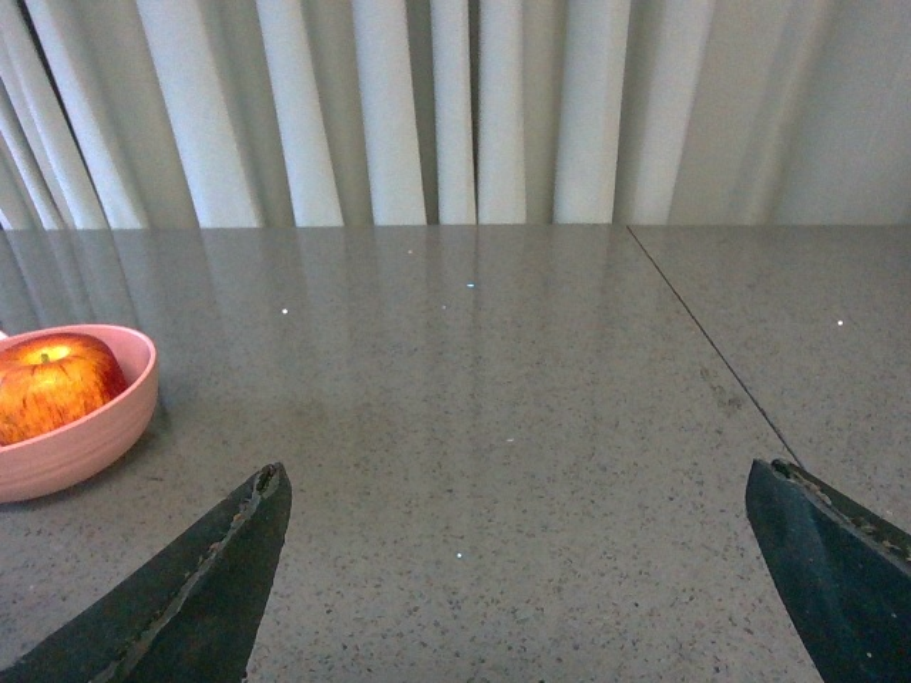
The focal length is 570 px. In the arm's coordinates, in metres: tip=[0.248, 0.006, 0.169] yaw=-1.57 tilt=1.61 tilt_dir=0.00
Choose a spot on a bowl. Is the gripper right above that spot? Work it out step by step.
Bowl: pixel (80, 433)
Spot straight below the gripper: below the image
Gap right in the image ≈ -0.209 m
Gap up in the image ≈ 0.162 m
Image right, in the arm's axes = (cos(yaw), sin(yaw)) = (cos(-1.57), sin(-1.57)) = (0.001, -1.000)
Image up, in the arm's axes = (-sin(yaw), cos(yaw)) = (1.000, 0.001)
Move = gap right × image right + gap up × image up = -0.209 × (0.001, -1.000) + 0.162 × (1.000, 0.001) = (0.162, 0.209) m
Goal = tip + move = (0.248, 0.006) + (0.162, 0.209) = (0.410, 0.215) m
Length of the move = √(0.162² + 0.209²) = 0.264 m
Lined up (within 0.02 m)? 0.264 ≥ 0.02, so no
